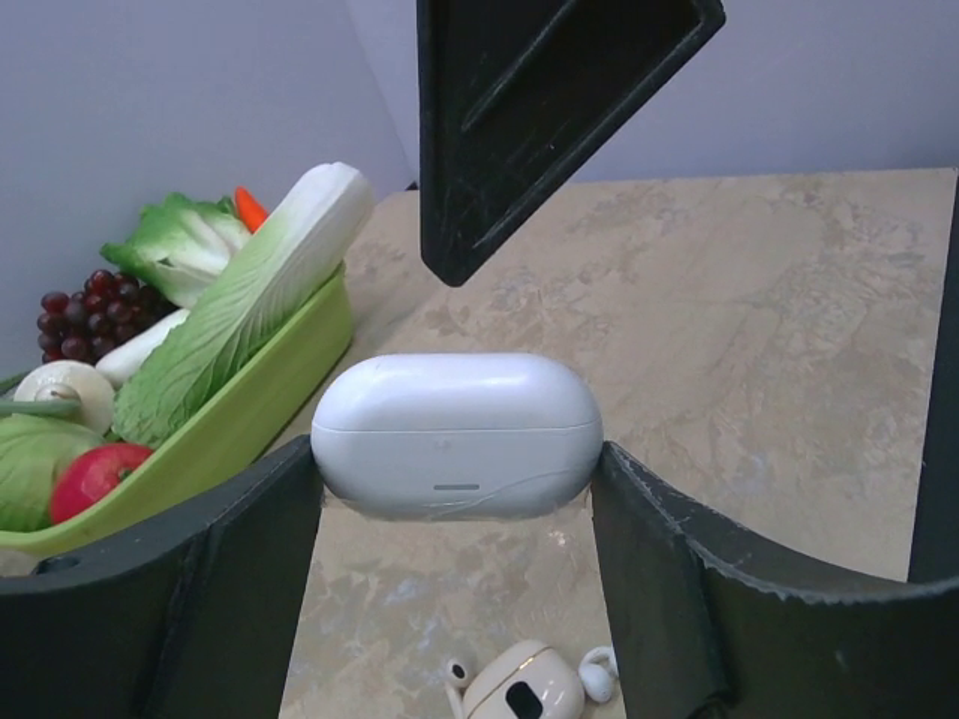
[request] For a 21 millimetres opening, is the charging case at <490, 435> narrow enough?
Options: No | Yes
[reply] No
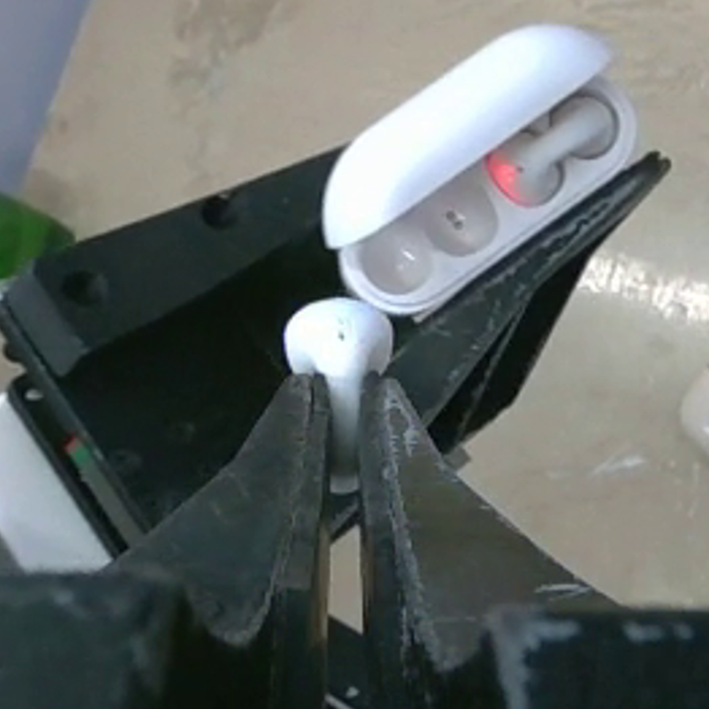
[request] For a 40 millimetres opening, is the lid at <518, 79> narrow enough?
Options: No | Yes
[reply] Yes
